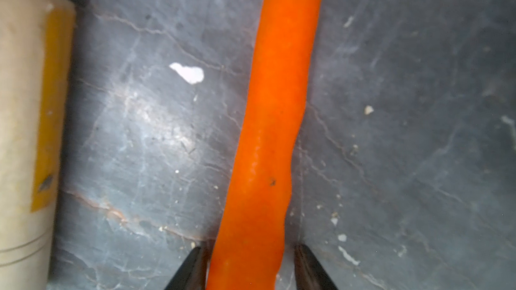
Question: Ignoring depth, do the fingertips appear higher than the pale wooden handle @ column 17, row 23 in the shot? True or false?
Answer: False

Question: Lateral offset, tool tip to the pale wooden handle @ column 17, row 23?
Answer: Left: 5.9cm

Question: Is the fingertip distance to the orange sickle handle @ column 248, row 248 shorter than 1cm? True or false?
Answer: False

